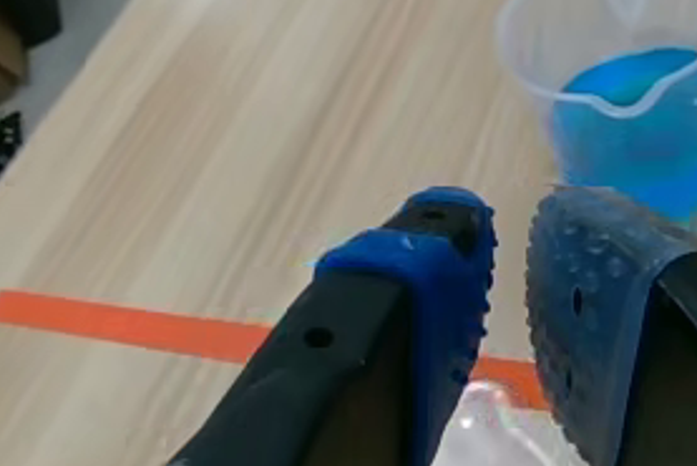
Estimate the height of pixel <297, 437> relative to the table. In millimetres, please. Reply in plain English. Its height is 249 millimeters.
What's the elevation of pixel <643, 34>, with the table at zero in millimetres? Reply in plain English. Its height is 44 millimeters.
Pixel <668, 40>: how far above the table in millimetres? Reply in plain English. It's 40 millimeters up.
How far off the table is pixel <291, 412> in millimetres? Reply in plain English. Its height is 248 millimeters.
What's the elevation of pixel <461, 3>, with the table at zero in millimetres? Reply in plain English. Its height is 0 millimeters.
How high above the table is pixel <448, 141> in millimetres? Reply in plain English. Its height is 0 millimeters.
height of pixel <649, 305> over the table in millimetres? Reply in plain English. It's 222 millimeters up.
